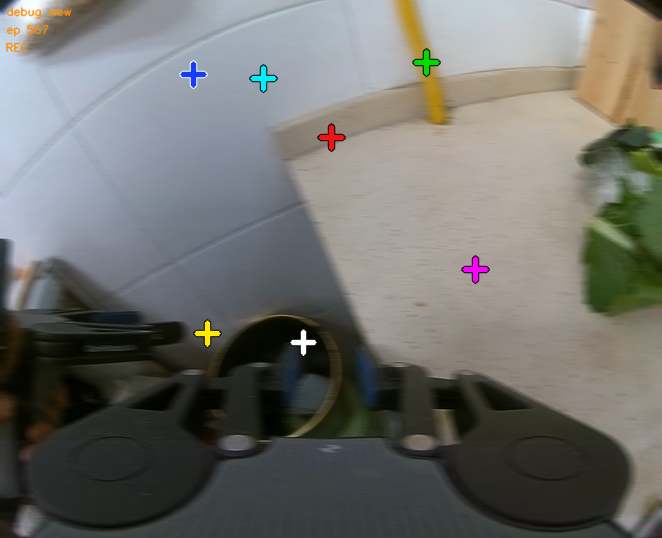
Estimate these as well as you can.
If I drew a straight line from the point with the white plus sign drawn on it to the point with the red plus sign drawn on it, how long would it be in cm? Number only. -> 37.9
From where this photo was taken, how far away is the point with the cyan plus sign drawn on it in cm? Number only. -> 26.9
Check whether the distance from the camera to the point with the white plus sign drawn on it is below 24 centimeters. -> no
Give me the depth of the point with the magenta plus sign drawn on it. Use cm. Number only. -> 18.5
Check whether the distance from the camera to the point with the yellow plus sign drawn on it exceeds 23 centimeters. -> yes
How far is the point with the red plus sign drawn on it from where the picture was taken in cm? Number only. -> 32.6
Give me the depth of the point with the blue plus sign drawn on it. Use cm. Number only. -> 24.2
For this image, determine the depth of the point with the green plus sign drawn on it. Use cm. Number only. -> 26.6
